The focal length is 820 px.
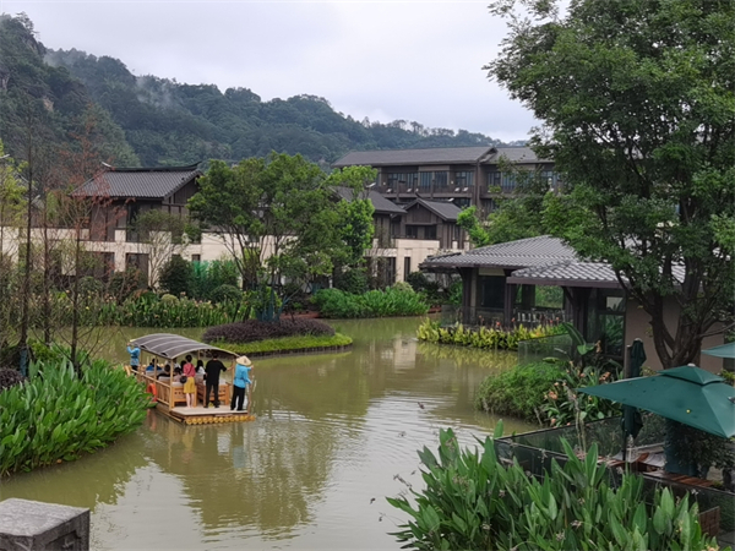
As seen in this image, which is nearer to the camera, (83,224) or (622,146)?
(622,146)

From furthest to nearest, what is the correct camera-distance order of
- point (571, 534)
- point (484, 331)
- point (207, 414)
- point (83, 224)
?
point (484, 331) → point (83, 224) → point (207, 414) → point (571, 534)

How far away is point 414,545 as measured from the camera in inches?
328

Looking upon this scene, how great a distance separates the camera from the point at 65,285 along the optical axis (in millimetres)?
32094

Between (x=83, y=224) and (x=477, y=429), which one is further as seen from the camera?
(x=83, y=224)

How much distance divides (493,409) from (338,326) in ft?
57.3

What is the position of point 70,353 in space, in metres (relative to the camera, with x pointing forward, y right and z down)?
(15.41, -5.57, 1.46)

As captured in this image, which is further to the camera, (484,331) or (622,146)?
(484,331)

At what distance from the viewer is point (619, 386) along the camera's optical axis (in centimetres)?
976

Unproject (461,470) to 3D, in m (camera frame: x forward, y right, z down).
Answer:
(8.43, 0.96, 2.01)

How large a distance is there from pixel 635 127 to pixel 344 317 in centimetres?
2558

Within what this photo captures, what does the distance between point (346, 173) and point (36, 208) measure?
42.8 ft

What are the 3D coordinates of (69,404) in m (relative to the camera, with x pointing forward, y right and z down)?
(12.48, -4.53, 1.96)

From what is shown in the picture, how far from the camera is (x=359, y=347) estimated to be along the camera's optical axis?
93.5 feet

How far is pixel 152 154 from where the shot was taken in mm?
68125

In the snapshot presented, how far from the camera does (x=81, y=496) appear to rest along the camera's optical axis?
36.7ft

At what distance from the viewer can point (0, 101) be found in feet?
147

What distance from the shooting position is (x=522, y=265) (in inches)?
1137

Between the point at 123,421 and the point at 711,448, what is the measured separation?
29.9 ft

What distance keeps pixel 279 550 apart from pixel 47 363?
7.52m

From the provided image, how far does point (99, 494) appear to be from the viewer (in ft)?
37.2

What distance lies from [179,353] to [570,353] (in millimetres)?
8291

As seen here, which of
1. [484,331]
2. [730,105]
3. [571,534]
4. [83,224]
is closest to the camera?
[571,534]
